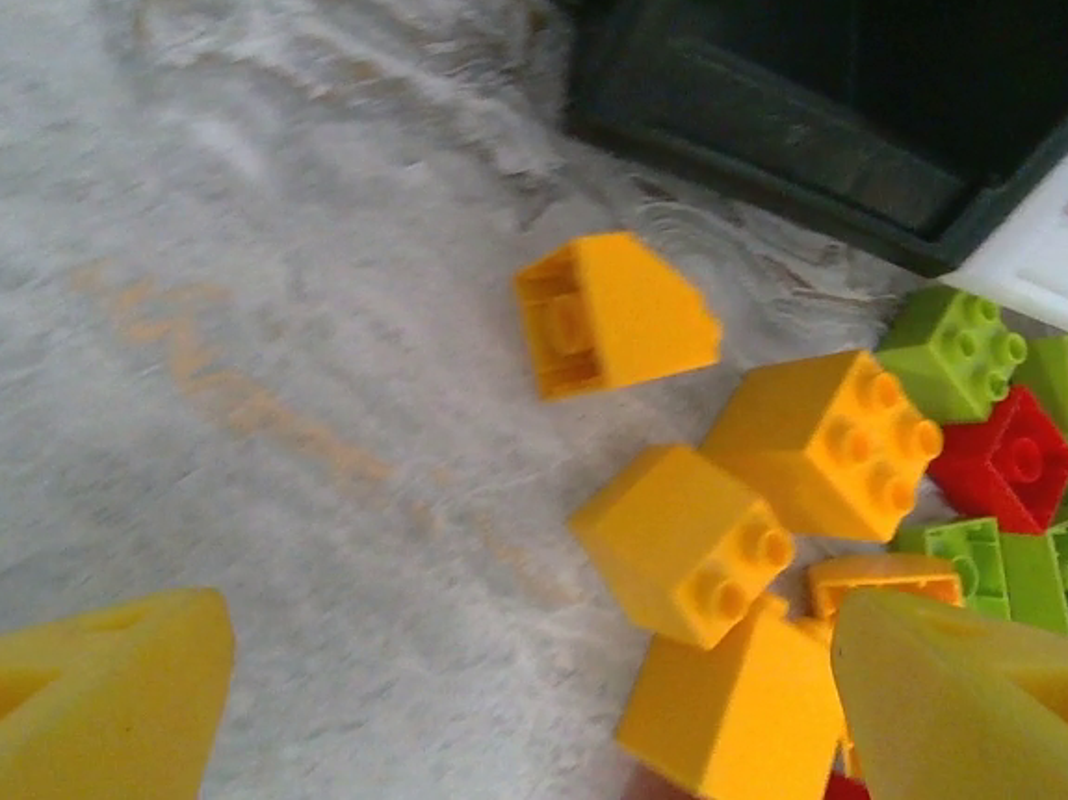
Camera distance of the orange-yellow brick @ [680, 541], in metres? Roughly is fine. 0.16 metres
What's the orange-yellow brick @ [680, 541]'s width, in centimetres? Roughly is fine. 4 centimetres
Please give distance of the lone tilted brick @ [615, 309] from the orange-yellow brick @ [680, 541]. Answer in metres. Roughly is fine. 0.05 metres
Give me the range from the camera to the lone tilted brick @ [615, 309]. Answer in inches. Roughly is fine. 6 inches
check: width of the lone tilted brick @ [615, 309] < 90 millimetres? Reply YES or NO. YES
